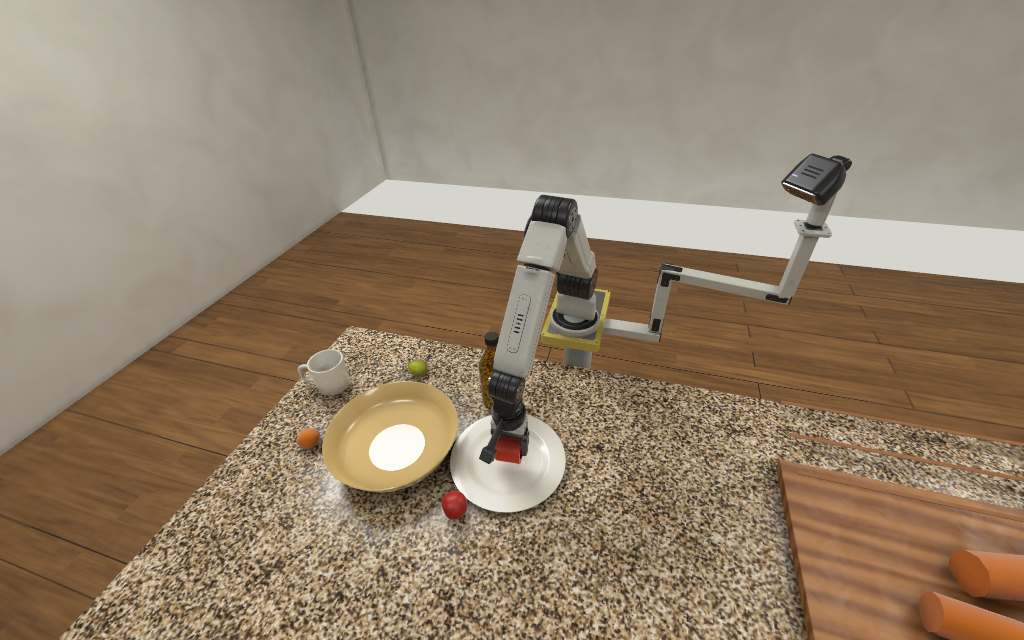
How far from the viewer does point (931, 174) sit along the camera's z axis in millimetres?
3554

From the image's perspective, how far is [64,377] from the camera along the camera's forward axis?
240.6 cm

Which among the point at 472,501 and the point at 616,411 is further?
the point at 616,411

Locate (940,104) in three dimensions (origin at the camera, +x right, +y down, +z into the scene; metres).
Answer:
(3.193, -1.606, 3.282)

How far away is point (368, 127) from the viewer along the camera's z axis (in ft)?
15.127

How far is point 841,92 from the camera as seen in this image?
3408 millimetres

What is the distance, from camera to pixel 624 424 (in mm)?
1068

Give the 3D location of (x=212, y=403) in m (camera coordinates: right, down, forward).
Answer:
(-1.650, 0.460, 2.427)

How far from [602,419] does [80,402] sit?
2.990m

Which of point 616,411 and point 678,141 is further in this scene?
point 678,141

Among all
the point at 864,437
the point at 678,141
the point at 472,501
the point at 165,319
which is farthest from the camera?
the point at 678,141

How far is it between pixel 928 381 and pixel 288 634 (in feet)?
10.108

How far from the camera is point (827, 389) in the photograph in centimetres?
234.6

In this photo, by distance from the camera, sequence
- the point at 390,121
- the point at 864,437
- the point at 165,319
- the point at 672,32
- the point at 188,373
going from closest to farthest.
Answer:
the point at 864,437, the point at 188,373, the point at 165,319, the point at 672,32, the point at 390,121

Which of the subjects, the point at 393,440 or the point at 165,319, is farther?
the point at 165,319

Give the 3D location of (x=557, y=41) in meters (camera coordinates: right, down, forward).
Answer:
(0.388, -2.373, 3.754)

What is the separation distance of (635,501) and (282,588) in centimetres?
69.3

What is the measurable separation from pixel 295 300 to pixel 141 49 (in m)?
1.653

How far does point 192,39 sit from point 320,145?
1.254 m

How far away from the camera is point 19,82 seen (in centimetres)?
206.4

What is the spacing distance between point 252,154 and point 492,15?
7.531 ft

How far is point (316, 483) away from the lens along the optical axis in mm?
972

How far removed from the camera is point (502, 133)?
171.72 inches
